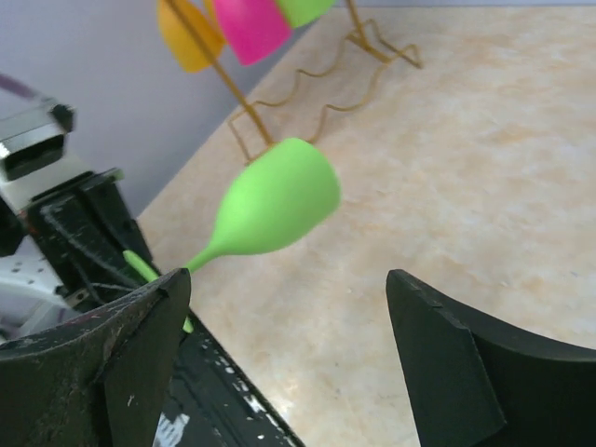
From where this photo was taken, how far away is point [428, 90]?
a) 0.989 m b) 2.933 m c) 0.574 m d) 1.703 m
c
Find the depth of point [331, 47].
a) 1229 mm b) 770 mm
b
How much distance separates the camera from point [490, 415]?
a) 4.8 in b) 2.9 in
b
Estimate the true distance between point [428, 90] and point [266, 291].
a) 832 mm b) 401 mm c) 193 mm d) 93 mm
b
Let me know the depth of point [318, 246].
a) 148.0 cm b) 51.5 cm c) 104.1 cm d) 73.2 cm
b
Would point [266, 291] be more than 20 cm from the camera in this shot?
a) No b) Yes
b
